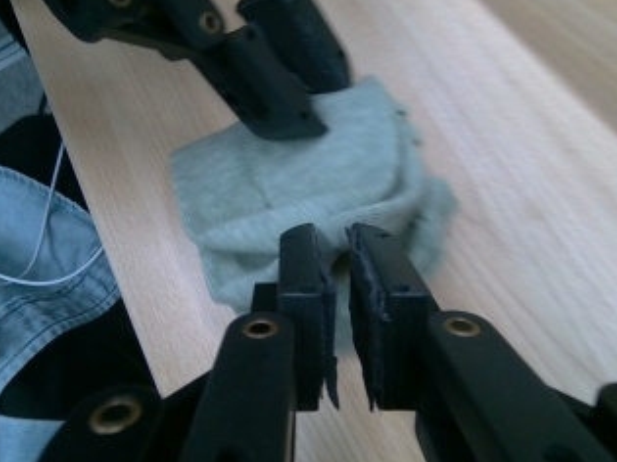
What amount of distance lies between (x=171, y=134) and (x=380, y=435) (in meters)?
0.14

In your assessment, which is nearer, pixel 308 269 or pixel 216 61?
pixel 308 269

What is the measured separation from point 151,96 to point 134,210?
5.2cm

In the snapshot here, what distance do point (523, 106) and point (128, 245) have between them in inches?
6.06

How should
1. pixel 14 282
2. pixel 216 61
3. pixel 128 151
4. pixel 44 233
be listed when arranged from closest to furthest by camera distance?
pixel 216 61, pixel 128 151, pixel 14 282, pixel 44 233

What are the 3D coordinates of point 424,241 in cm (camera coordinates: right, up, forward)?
(3.7, -0.4, 13.9)

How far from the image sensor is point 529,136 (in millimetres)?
148

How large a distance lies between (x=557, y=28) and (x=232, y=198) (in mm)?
136

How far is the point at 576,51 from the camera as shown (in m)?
0.15

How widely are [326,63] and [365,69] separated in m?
0.04

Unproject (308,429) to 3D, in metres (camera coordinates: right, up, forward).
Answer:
(0.000, -0.061, 0.131)

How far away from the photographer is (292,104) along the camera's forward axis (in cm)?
12.0

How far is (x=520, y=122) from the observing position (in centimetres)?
15.0

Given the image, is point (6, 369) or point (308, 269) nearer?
point (308, 269)

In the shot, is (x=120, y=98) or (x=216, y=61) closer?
(x=216, y=61)

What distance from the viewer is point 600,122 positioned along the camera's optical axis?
0.15 meters

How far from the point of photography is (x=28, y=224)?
24.9 cm

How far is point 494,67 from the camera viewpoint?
159mm

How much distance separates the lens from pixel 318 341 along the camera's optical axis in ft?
0.22

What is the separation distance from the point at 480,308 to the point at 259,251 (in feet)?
0.23

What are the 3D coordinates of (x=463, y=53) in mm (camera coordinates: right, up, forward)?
(59, 67, 162)

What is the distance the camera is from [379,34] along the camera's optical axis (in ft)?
0.56

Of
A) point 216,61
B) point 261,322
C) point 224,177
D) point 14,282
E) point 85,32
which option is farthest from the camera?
point 14,282
